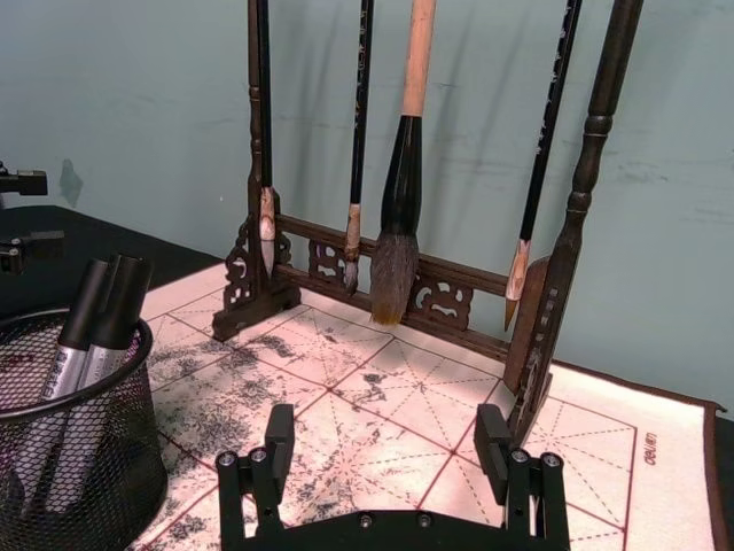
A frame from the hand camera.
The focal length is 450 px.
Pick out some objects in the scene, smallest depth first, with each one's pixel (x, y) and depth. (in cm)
black mesh pen holder: [83, 470], 19.0 cm
black marker pen: [67, 370], 21.3 cm
calligraphy brush: [516, 277], 26.4 cm
calligraphy brush: [393, 266], 29.1 cm
white calligraphy practice mat: [384, 419], 31.0 cm
dark wooden brush stand: [443, 292], 31.1 cm
calligraphy brush: [351, 248], 32.8 cm
calligraphy brush: [267, 232], 36.6 cm

